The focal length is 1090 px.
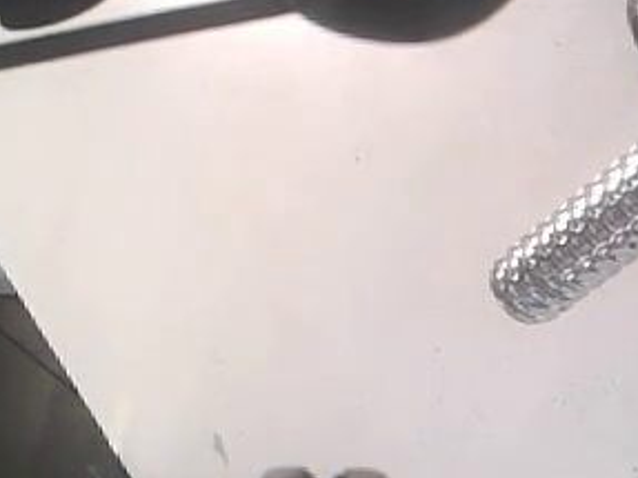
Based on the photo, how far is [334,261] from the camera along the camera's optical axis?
461mm

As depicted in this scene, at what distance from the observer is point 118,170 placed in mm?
636

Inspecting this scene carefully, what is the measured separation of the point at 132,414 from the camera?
0.59m

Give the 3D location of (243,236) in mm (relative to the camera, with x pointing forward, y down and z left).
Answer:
(521, -1, 36)

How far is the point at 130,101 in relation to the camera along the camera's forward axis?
0.63 metres

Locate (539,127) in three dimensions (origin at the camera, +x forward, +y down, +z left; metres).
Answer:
(0.380, -0.038, -0.075)

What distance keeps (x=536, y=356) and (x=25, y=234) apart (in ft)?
1.52

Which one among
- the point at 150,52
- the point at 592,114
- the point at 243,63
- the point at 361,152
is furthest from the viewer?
the point at 150,52

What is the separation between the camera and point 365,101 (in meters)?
0.46

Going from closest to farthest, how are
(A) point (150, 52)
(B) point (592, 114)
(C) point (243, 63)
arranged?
(B) point (592, 114) < (C) point (243, 63) < (A) point (150, 52)

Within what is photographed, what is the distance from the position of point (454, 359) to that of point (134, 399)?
24.8 cm

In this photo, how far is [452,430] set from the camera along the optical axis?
394 mm

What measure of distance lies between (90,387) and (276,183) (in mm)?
206

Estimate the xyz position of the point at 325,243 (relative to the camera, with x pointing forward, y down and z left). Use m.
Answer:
(0.468, 0.002, -0.003)

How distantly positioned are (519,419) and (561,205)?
0.07m

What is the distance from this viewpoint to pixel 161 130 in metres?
0.60

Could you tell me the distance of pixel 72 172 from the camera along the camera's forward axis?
688 mm

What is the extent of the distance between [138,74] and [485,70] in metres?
0.28

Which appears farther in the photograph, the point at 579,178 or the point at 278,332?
the point at 278,332

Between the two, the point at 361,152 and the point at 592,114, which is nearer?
the point at 592,114

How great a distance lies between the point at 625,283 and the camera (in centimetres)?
34.2

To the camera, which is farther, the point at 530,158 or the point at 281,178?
the point at 281,178

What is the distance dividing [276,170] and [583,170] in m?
0.18
